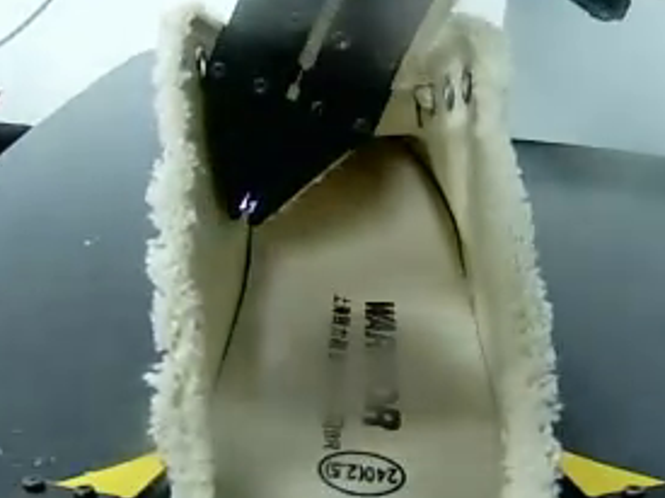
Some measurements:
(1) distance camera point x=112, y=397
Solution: about 0.138 m
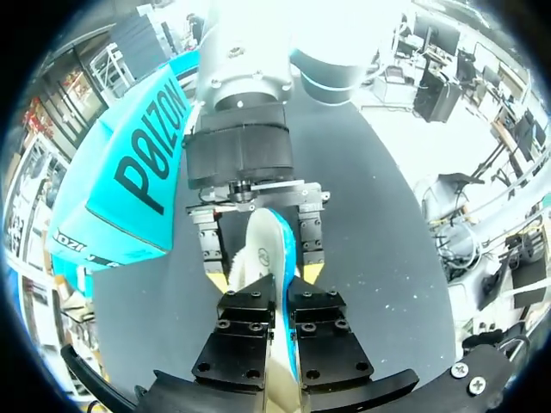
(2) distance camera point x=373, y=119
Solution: about 1.344 m
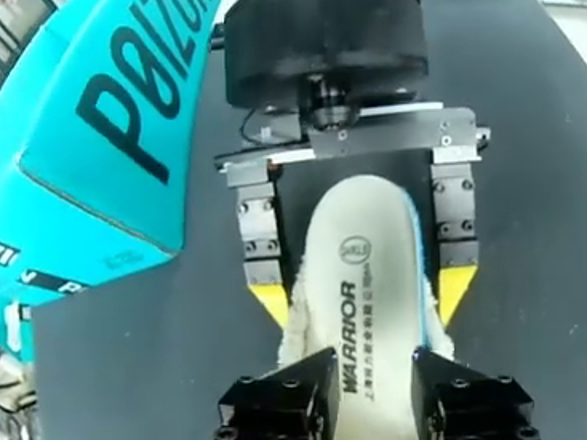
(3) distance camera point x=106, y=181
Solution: about 0.192 m
